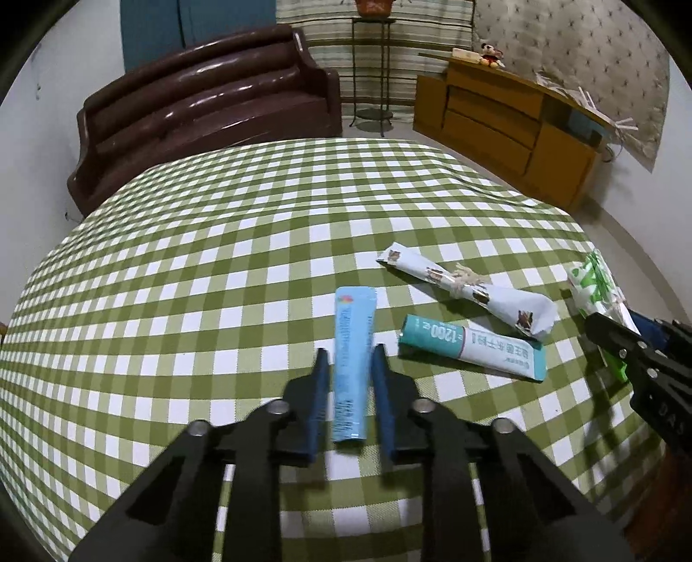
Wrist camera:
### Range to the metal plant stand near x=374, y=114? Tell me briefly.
In camera coordinates, the metal plant stand near x=374, y=114 has a depth of 1694 millimetres.

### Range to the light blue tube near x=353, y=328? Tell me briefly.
In camera coordinates, the light blue tube near x=353, y=328 has a depth of 130 millimetres.

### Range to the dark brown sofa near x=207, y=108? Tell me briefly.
In camera coordinates, the dark brown sofa near x=207, y=108 has a depth of 1284 millimetres.

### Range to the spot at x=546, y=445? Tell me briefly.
In camera coordinates, the spot at x=546, y=445 has a depth of 91 millimetres.

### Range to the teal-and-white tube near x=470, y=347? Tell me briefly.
In camera coordinates, the teal-and-white tube near x=470, y=347 has a depth of 117 millimetres.

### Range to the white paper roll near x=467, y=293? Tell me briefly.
In camera coordinates, the white paper roll near x=467, y=293 has a depth of 134 millimetres.

